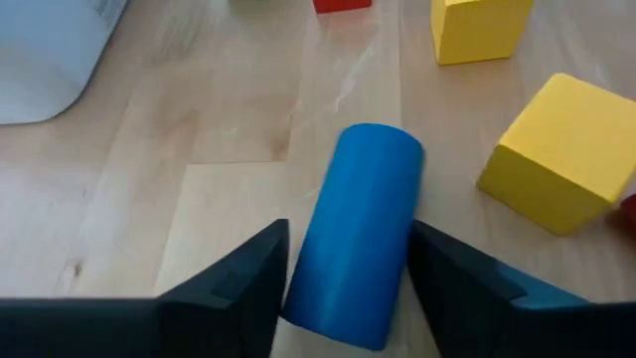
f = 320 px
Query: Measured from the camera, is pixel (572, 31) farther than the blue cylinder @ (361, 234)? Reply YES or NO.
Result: YES.
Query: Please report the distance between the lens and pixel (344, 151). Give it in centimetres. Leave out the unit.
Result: 10.0
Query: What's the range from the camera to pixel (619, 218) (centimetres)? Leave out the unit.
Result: 10.0
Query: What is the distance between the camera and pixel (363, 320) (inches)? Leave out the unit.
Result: 3.2
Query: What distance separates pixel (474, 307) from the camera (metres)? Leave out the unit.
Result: 0.067
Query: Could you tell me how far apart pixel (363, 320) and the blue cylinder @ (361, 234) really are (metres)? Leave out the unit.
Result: 0.022
